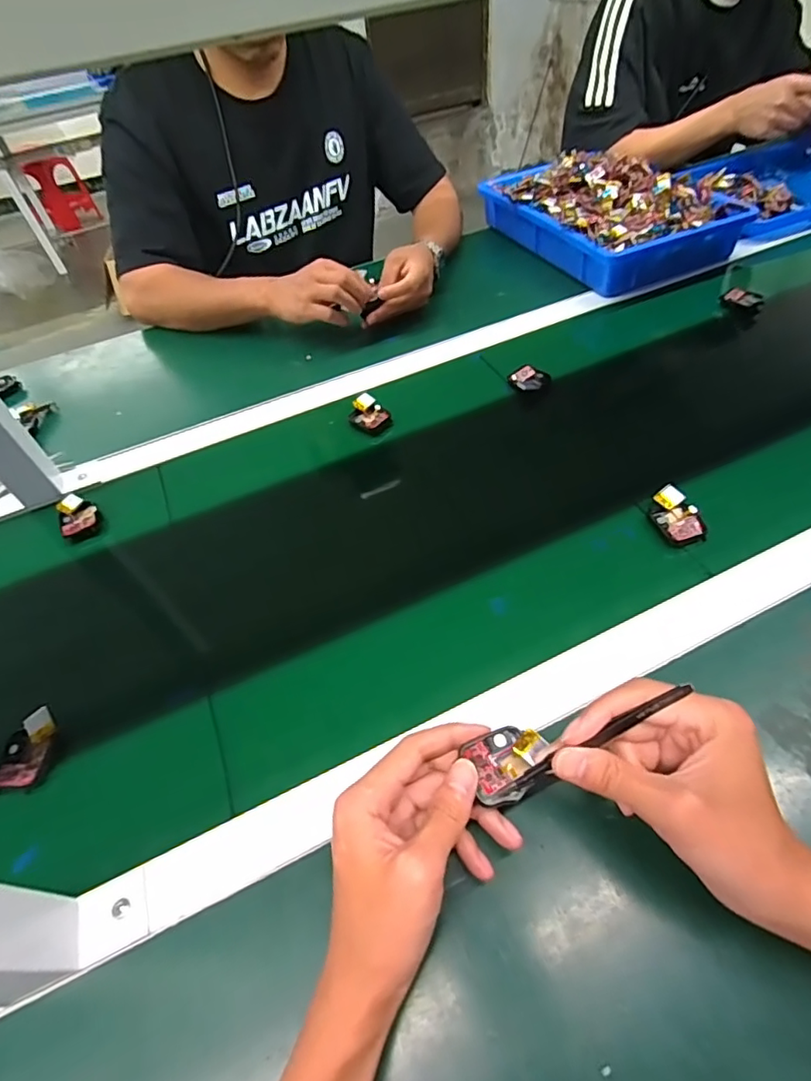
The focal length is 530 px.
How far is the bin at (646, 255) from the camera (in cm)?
83.1
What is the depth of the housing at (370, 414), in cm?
60.0
